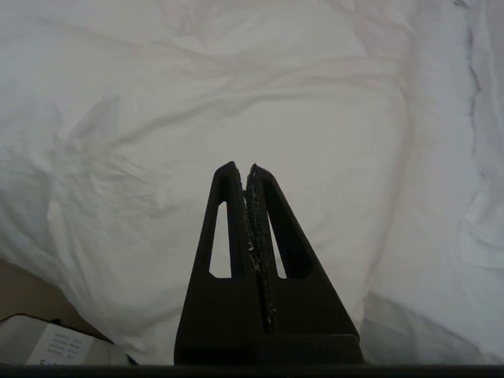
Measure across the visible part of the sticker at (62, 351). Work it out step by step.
Actual size ≈ 9.0 cm
Endpoints: (37, 343), (84, 358)
Size in pixels = sqrt((84 - 37)^2 + (358 - 343)^2) = 49 px
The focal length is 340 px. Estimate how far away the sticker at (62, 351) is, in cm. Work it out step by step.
Depth = focal length * actual size / size in pixels = 340 * 9.0 / 49 = 62.4 cm
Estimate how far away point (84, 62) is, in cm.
57.2
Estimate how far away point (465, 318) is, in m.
0.44
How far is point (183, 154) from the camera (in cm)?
44.3
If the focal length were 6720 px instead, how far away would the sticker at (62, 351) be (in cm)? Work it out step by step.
Depth = focal length * actual size / size in pixels = 6720 * 9.0 / 49 = 1234.3 cm
